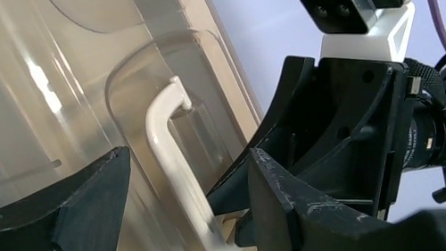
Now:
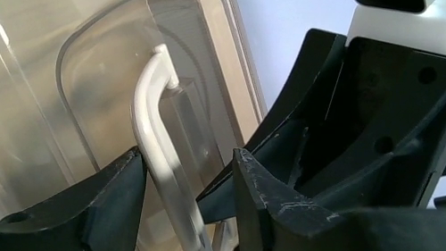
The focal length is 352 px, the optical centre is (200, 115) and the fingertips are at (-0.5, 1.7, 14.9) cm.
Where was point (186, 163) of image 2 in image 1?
[202, 167]
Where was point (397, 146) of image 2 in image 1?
[352, 132]
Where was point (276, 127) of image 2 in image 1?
[266, 133]
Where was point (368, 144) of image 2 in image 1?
[332, 134]
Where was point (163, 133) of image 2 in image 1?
[172, 142]
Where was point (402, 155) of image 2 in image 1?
[360, 140]
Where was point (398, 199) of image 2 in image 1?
[367, 176]
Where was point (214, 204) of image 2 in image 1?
[222, 198]
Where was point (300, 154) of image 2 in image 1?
[292, 156]
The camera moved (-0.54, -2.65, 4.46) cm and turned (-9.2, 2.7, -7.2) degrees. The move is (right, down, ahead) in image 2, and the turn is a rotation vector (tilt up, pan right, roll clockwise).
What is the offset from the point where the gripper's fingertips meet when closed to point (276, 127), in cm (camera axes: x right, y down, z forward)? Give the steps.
Match in image 1: (266, 133)
Lens distortion: small
Without the rotation = (266, 133) rotated by (9.2, -2.7, 7.2) degrees = (250, 84)
Disparity in y = 84 - 127 = -43 px
Pixels from centre = 84 - 115 = -31 px
Depth = (focal length * move down - pixels from centre * move ahead) / disparity = (352 * (-2.65) - (-31) * 4.46) / (-43) = (-932.8 - (-138.26)) / (-43) = -794.54 / (-43) = 18.5 cm
Right of the camera = (x - centre x) * depth / focal length = (276 - 200) * 18.5 / 352 = 4.0 cm
Down from the camera = (y - centre y) * depth / focal length = (127 - 115) * 18.5 / 352 = 0.6 cm
Offset = (right, down, depth) - fingertips = (4.0, 0.6, 18.5) - (-0.5, 1.7, 14.9) = (4.5, -1.1, 3.6) cm
Would closing now pinch that exact spot? no
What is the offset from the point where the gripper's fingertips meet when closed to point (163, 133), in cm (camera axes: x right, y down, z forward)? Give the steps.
Match in image 1: (172, 142)
Lens distortion: small
Without the rotation = (172, 142) rotated by (9.2, -2.7, 7.2) degrees = (156, 81)
Disparity in y = 81 - 133 = -52 px
Pixels from centre = 81 - 115 = -34 px
Depth = (focal length * move down - pixels from centre * move ahead) / disparity = (352 * (-2.65) - (-34) * 4.46) / (-52) = (-932.8 - (-151.64)) / (-52) = -781.16 / (-52) = 15.0 cm
Right of the camera = (x - centre x) * depth / focal length = (163 - 200) * 15.0 / 352 = -1.6 cm
Down from the camera = (y - centre y) * depth / focal length = (133 - 115) * 15.0 / 352 = 0.8 cm
Offset = (right, down, depth) - fingertips = (-1.6, 0.8, 15.0) - (-0.5, 1.7, 14.9) = (-1.1, -0.9, 0.1) cm
Would closing now pinch that exact spot? maybe
